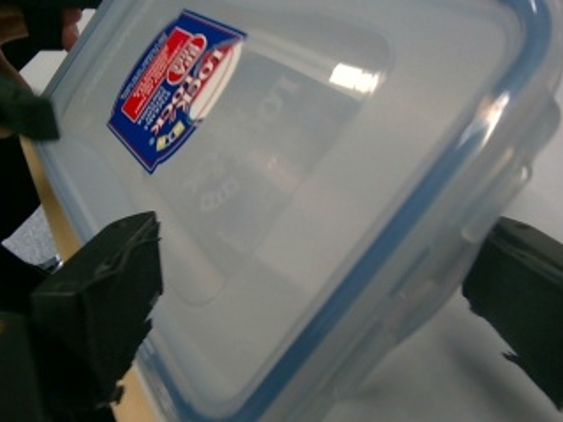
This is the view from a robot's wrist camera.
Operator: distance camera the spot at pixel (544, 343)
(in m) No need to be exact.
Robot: It's about 0.07 m away.
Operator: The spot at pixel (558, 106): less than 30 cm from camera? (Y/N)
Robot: Y
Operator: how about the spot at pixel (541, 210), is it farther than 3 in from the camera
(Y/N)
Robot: Y
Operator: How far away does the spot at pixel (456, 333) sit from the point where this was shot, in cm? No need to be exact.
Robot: 13 cm.
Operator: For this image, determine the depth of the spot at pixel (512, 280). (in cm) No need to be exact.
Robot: The spot at pixel (512, 280) sits about 8 cm away.
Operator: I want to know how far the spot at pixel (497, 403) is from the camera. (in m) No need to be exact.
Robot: Estimated at 0.12 m.
